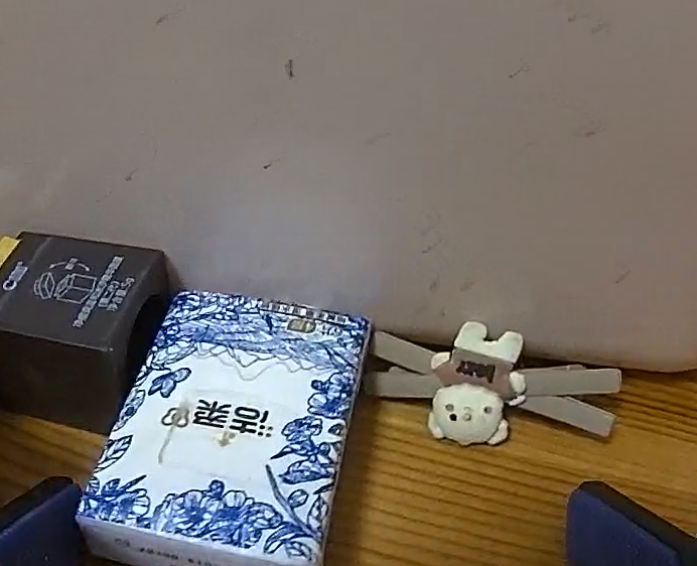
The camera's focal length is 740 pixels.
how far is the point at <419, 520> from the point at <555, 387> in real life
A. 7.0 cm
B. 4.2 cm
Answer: B.
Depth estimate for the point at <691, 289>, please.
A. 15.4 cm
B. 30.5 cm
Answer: A.
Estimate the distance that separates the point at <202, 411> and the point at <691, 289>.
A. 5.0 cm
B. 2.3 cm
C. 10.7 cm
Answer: C.
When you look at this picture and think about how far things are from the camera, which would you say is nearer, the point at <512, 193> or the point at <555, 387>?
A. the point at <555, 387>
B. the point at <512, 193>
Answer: B.
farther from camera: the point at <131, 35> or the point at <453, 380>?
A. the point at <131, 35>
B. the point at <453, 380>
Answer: B.
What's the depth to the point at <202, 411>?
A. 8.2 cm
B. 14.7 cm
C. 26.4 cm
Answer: B.
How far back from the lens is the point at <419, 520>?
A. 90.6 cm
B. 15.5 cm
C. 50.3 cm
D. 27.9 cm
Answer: B.
